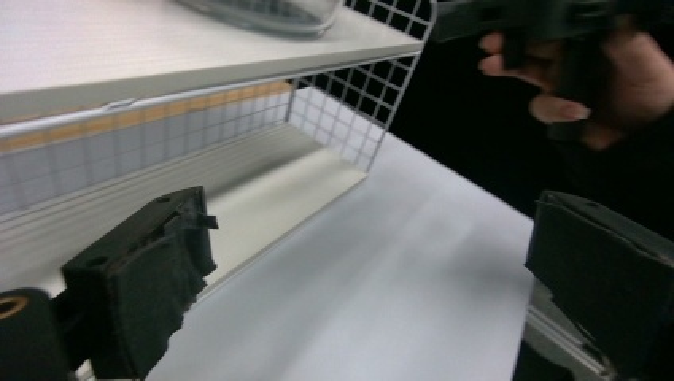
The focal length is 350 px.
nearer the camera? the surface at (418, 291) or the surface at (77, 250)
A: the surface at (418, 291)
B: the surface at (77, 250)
B

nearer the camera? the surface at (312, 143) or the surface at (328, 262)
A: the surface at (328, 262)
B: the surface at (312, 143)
A

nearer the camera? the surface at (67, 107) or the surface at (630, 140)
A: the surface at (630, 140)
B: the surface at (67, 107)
B

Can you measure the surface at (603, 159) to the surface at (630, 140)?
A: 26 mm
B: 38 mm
A

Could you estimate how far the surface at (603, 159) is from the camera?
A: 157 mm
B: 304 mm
B

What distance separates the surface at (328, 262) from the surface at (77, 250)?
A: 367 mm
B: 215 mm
B

